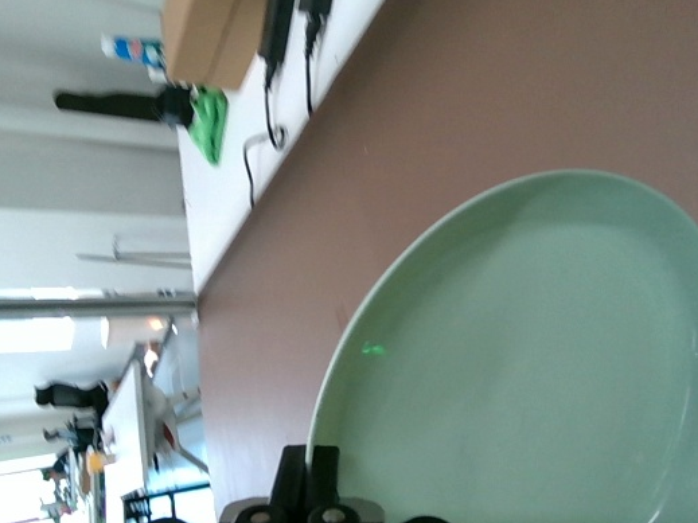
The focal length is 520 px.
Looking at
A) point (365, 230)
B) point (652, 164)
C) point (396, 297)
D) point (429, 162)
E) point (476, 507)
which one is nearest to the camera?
point (396, 297)

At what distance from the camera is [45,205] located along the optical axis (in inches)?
81.08

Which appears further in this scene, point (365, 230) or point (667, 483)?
point (365, 230)

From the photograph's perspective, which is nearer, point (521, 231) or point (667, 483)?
point (521, 231)

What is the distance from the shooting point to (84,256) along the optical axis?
232.7cm

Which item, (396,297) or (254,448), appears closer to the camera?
(396,297)

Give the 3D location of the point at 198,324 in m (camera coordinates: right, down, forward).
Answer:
(-0.342, 0.144, 1.174)

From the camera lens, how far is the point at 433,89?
474 mm

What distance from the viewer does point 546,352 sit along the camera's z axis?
0.581 ft

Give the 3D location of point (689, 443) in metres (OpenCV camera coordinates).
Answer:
(0.124, 0.066, 0.187)

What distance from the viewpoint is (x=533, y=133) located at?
14.90 inches

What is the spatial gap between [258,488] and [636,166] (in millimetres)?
768

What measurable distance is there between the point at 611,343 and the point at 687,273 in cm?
3.4

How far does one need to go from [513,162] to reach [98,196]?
2.168m

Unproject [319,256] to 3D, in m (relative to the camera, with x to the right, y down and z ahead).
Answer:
(-0.038, -0.006, 0.665)

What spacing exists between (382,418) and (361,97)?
473mm

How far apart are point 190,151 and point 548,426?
1.172 m

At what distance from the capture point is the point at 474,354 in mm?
172

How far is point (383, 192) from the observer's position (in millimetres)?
541

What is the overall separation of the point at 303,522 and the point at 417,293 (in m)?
0.072

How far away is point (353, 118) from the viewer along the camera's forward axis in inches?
23.34

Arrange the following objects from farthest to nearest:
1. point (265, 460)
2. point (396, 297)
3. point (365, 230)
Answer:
1. point (265, 460)
2. point (365, 230)
3. point (396, 297)

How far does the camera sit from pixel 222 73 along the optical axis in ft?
2.832
